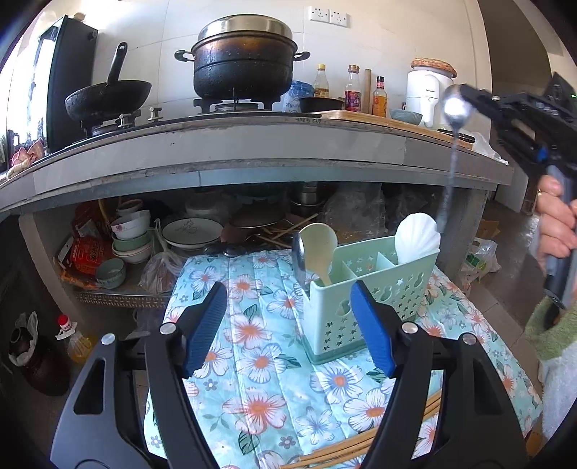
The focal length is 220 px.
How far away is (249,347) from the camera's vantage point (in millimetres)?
277

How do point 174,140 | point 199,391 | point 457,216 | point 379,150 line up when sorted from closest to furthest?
point 199,391, point 174,140, point 379,150, point 457,216

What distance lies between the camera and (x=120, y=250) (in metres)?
0.568

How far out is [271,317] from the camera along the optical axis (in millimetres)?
331

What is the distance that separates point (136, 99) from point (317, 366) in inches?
30.00

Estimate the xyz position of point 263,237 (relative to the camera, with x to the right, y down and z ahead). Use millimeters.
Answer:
(-80, 25, 660)

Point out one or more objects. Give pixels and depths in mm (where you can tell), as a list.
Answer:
- white shell-shaped scoop (417, 238): 267 mm
- cream spoon (319, 242): 276 mm
- metal spoon (298, 258)
- mint caddy (327, 319): 230 mm
- flowered cloth (260, 361): 258 mm
- steel spoon (455, 108)

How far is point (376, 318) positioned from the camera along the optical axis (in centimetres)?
8.1

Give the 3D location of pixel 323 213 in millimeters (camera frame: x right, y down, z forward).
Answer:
(100, -50, 660)

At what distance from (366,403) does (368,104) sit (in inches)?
40.09

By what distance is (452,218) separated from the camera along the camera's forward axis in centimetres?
62.2

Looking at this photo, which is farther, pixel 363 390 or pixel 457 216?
pixel 457 216

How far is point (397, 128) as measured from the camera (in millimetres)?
368

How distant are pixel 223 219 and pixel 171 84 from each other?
615 millimetres

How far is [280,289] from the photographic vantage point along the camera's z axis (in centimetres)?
39.0

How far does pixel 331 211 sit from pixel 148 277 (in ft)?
1.883

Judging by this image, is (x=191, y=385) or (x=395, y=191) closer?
(x=191, y=385)

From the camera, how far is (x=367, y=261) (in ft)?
0.971
